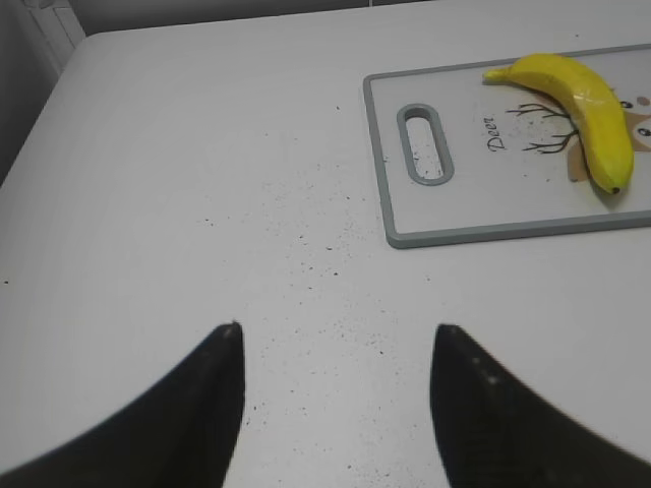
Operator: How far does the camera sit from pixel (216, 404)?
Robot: 9.5 cm
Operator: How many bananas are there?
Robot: One banana.
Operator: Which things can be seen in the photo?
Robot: A banana, a board with a grey rim and a deer picture, a white tabletop, and two dark gripper fingers are in view.
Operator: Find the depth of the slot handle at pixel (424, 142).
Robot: 46.9 cm
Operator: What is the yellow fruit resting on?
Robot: The banana is resting on a cutting board with a grey border.
